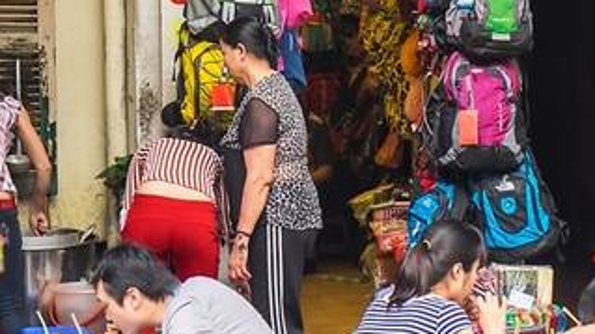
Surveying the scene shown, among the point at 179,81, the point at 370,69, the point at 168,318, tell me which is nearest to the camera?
the point at 168,318

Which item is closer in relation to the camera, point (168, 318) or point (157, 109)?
point (168, 318)

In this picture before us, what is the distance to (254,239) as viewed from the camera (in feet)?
25.4

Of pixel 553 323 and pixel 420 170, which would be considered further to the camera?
pixel 420 170

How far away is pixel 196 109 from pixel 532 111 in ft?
21.5

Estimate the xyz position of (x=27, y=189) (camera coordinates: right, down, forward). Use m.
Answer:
(-1.44, 0.12, 9.05)

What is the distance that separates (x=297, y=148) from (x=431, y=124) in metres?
1.27

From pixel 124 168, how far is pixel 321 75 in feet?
13.1

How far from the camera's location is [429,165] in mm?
9054

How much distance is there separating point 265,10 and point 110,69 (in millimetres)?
1048

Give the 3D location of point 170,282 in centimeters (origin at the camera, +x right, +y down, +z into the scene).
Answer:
(-45, 41, 603)

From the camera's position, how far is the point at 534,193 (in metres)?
8.58

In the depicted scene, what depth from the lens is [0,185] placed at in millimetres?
7568

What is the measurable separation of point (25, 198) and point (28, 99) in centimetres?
54

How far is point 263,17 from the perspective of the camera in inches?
326

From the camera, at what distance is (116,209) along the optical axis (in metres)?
9.02

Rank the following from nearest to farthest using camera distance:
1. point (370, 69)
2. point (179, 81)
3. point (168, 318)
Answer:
1. point (168, 318)
2. point (179, 81)
3. point (370, 69)

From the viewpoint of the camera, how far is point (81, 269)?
8.75 metres

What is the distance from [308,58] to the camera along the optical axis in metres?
12.5

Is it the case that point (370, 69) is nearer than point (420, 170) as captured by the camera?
No

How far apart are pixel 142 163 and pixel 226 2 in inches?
37.6

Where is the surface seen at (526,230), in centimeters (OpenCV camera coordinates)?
(116, 32, 853)

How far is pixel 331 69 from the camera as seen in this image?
12.6m
